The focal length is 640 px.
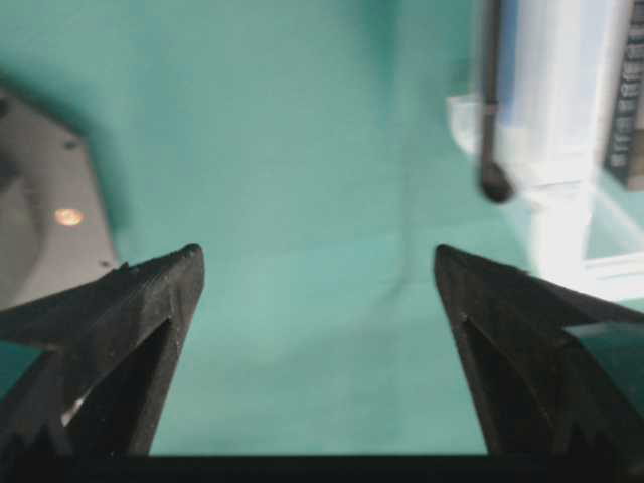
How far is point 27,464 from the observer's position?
0.09 metres

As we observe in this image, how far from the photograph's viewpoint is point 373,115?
1.247ft

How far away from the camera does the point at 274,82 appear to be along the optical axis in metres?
0.36

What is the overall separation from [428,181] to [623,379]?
32.5 cm

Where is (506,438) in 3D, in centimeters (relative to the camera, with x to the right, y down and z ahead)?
(3.8, 3.9, 12.5)

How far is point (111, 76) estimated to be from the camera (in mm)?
354

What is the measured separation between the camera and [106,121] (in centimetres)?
36.7

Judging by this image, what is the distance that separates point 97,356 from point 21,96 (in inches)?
10.97

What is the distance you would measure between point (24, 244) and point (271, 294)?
160mm

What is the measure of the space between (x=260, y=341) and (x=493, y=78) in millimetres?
264

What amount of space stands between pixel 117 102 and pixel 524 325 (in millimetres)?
305

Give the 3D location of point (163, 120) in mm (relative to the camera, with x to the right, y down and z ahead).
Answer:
(-86, -67, 370)

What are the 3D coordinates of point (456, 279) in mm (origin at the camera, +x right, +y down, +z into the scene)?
(34, 10, 151)

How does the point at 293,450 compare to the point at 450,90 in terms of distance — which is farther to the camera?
the point at 293,450

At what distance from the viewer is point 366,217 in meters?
0.42

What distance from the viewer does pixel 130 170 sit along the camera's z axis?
0.38m

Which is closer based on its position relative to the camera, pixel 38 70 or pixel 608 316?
pixel 608 316

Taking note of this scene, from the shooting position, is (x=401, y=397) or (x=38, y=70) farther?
(x=401, y=397)

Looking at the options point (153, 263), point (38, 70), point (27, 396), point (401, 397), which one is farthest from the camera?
point (401, 397)

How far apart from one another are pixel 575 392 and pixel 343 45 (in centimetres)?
29.5

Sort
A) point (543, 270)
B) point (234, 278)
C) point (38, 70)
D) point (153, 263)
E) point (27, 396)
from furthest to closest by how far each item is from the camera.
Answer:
point (234, 278), point (38, 70), point (543, 270), point (153, 263), point (27, 396)

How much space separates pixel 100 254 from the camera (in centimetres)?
40.0

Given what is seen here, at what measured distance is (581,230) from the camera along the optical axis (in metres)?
0.24
